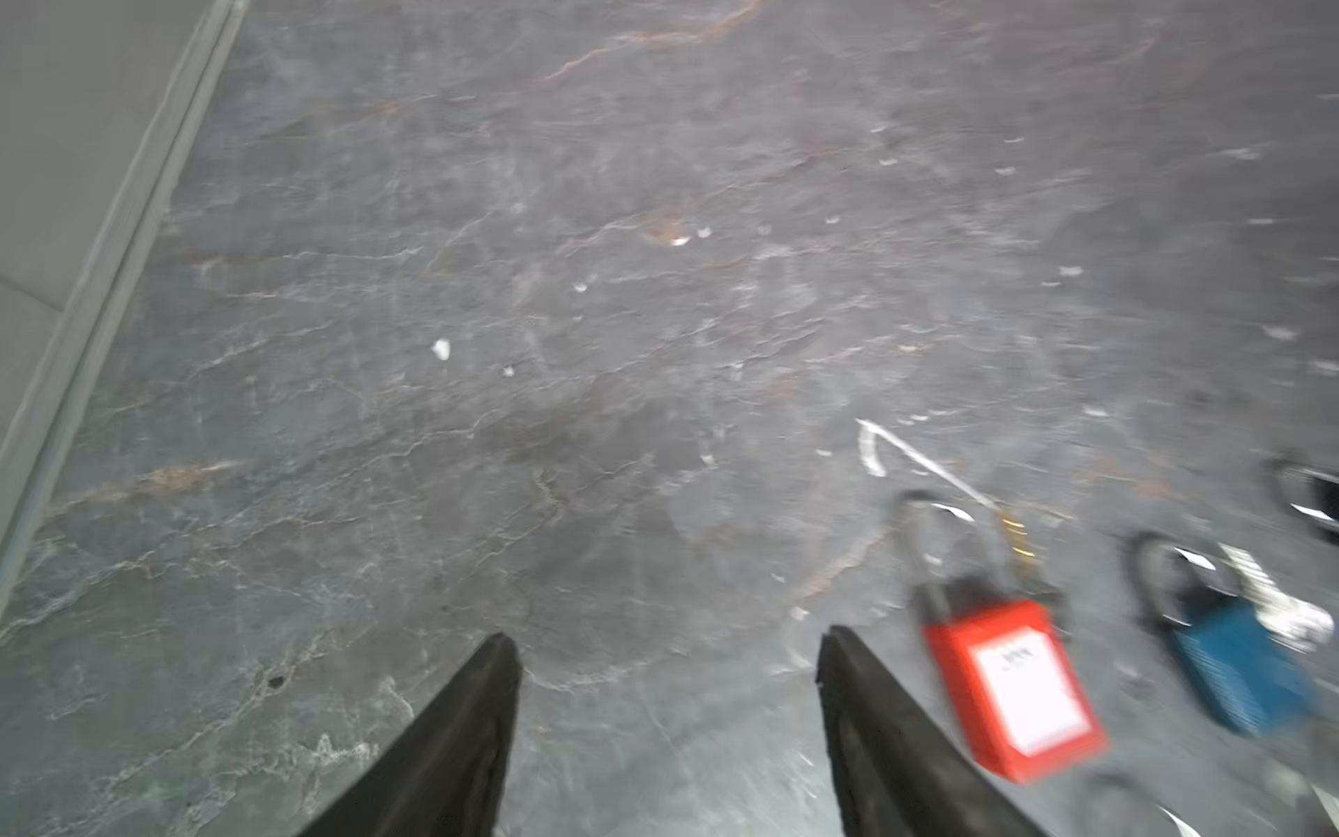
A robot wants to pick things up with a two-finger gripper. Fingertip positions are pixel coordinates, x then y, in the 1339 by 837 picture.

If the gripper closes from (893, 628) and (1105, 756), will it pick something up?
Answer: Yes

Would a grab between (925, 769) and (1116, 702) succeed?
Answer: Yes

